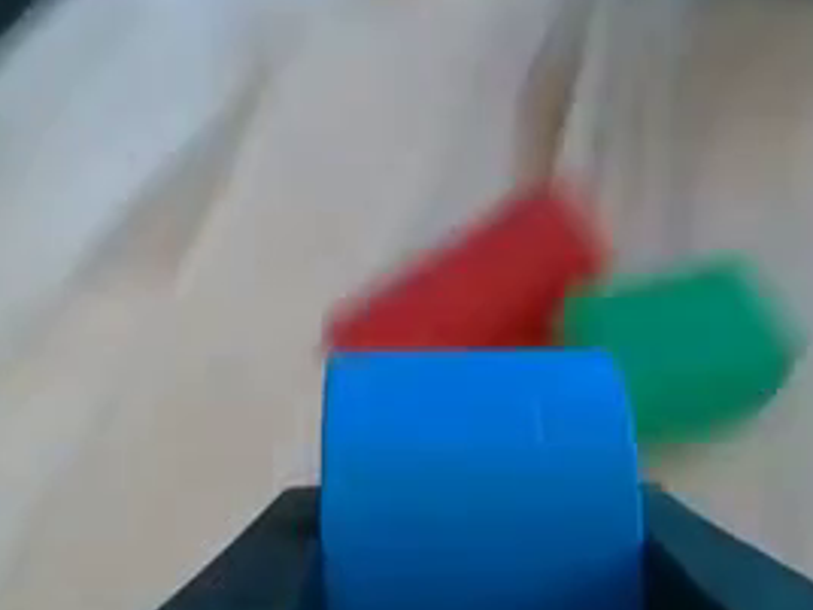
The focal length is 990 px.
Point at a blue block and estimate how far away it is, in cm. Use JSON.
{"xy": [480, 459], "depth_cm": 9.3}
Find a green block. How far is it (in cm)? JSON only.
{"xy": [696, 338], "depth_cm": 18.8}
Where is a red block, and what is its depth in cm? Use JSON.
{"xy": [474, 298], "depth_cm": 21.3}
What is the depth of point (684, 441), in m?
0.194
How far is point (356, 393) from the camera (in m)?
0.100
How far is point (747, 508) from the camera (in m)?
0.183
